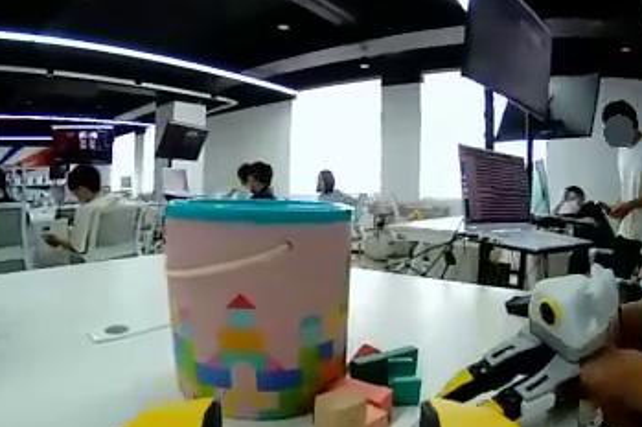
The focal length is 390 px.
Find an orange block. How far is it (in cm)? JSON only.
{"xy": [378, 396], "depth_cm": 33.7}
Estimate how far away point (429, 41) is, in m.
3.931
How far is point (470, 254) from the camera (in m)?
2.769
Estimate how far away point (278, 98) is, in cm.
591.2
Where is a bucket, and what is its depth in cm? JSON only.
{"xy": [258, 267], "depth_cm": 32.1}
